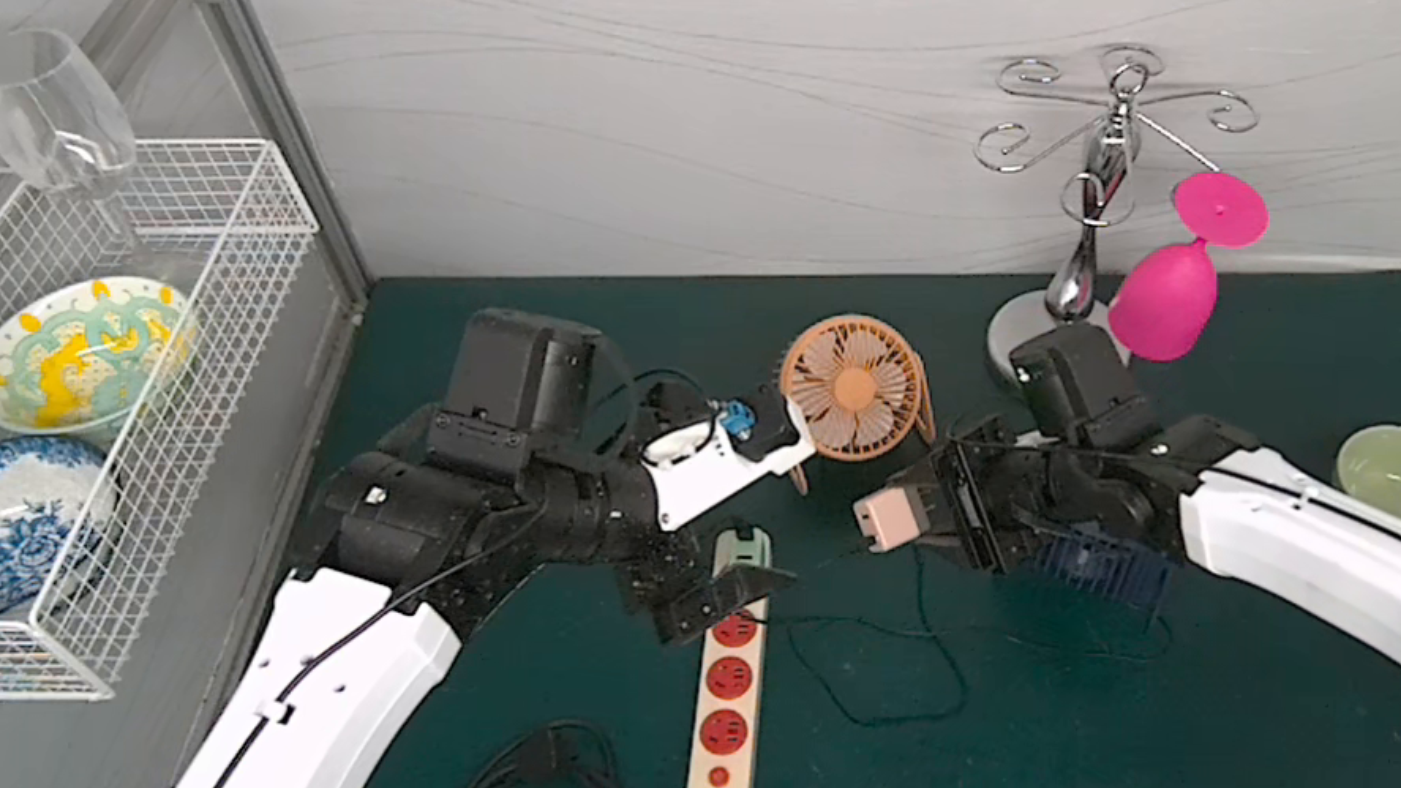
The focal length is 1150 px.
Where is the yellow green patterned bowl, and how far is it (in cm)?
(89, 359), 72.5 cm
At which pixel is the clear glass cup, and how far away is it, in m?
(30, 84), 0.647 m
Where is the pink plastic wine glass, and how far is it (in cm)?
(1164, 302), 99.9 cm
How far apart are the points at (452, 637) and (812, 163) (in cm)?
72.4
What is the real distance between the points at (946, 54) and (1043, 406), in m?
0.459
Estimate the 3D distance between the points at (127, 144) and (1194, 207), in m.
0.750
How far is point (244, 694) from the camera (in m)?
0.451
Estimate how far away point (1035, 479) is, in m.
0.758
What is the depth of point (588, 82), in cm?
108.1
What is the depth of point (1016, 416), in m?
1.139
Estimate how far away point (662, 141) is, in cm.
112.0
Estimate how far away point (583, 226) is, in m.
1.223
